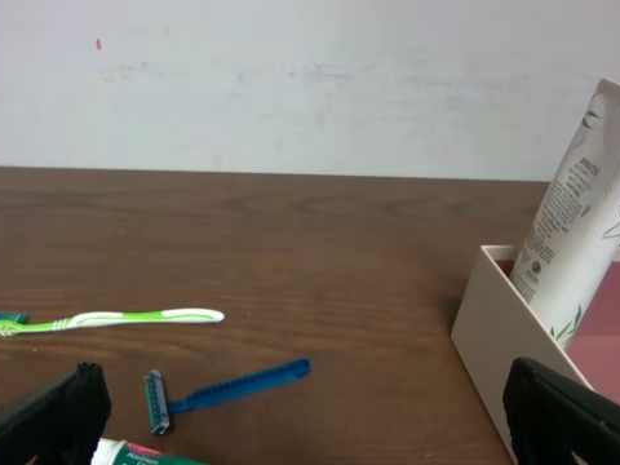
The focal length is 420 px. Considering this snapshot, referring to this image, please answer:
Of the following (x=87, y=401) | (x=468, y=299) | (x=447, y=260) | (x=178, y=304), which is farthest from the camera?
(x=447, y=260)

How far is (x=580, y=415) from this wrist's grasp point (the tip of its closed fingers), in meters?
0.055

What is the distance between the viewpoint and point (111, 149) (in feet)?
1.907

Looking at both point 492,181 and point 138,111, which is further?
point 492,181

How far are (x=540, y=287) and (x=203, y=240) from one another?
1.058ft

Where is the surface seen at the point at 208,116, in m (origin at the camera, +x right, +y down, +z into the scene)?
(-0.139, -0.159, 0.571)

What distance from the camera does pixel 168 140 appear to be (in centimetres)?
58.2

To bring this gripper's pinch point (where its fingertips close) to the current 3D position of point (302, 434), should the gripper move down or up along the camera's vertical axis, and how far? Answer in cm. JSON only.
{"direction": "down", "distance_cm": 9.6}

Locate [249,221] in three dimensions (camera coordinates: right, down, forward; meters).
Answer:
(-0.071, -0.013, 0.495)

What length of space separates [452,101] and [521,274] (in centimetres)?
38.4

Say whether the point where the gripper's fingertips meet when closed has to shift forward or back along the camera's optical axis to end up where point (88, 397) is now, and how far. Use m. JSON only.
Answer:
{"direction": "back", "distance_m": 0.018}

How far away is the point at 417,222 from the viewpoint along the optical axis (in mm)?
526

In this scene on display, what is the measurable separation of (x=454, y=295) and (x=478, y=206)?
218mm

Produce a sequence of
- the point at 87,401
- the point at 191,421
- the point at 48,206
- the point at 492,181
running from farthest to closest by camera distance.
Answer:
the point at 492,181 > the point at 48,206 > the point at 191,421 > the point at 87,401

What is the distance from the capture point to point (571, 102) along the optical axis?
60.7cm

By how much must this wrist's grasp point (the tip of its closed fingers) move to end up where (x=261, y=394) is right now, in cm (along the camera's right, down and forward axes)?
(-3.0, 8.0, 19.7)

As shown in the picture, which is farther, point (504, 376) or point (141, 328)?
point (141, 328)

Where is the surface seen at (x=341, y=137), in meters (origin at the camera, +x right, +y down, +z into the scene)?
(0.045, -0.136, 0.604)

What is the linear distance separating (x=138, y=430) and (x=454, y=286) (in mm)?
305

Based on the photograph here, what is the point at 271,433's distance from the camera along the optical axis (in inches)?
10.51

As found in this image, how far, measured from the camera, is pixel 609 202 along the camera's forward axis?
21.6 cm

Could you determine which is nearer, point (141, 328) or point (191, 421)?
point (191, 421)

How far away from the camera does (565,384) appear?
0.240 feet

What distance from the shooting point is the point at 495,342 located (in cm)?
28.4

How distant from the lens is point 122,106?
55.2 centimetres

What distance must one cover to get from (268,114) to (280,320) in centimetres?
32.5

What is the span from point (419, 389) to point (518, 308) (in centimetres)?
9.6
